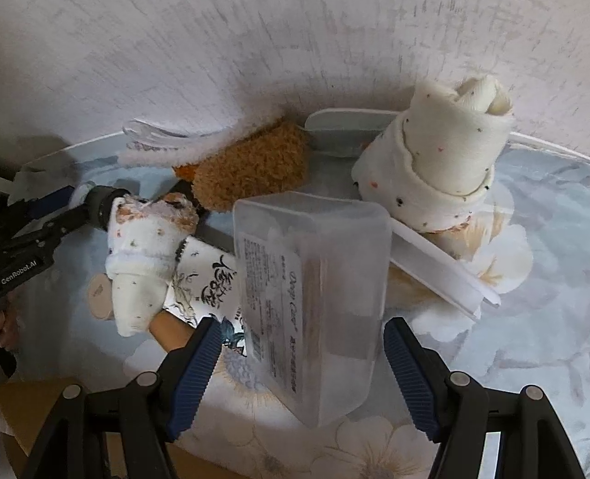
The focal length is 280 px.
**Measure how far the spot at pixel (324, 160) and the spot at pixel (245, 386) are from each other.
[A] 8.7 cm [B] 14.0 cm**
B

**Not the pixel distance, the real one: how far is the spot at pixel (358, 461) from the spot at pixel (428, 468)?
[A] 7.8 cm [B] 13.7 cm [C] 2.5 cm [D] 4.4 cm**
D

**Measure the straight-line distance from the spot at pixel (212, 471) to the spot at pixel (334, 174).
[A] 6.9 cm [B] 20.1 cm [C] 14.1 cm [D] 9.9 cm**
B

**How much distance separates the camera from the spot at pixel (438, 336)?
[A] 12.9 cm [B] 25.5 cm**
A

